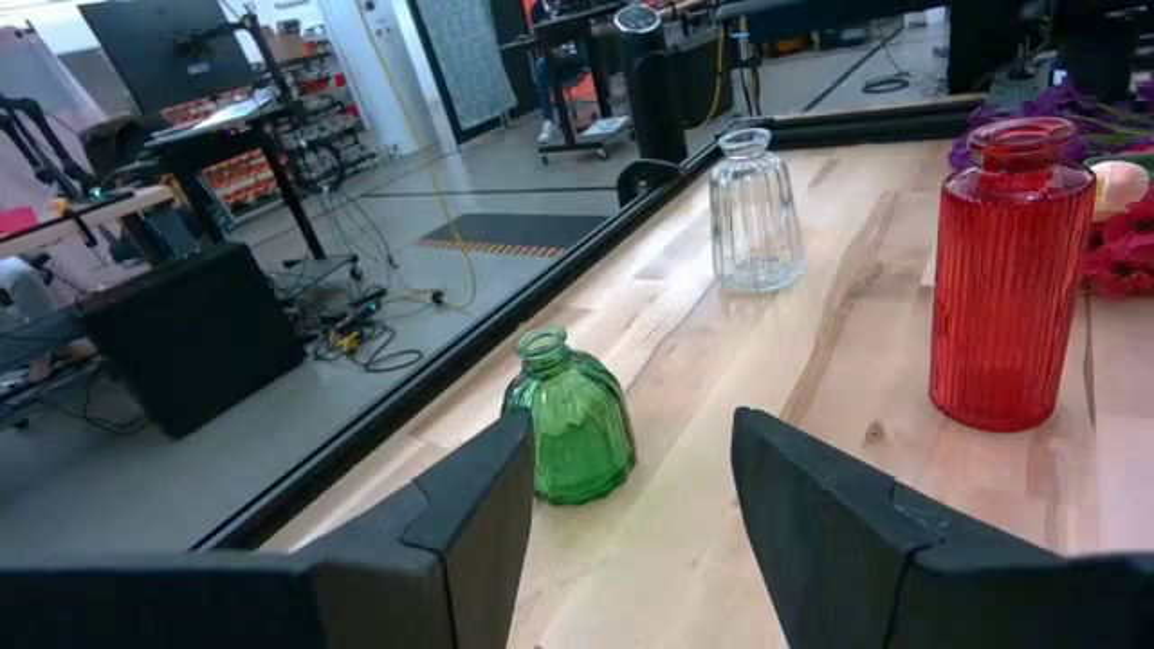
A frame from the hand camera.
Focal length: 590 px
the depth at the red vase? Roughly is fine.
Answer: 219 mm.
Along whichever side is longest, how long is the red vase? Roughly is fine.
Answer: 135 mm.
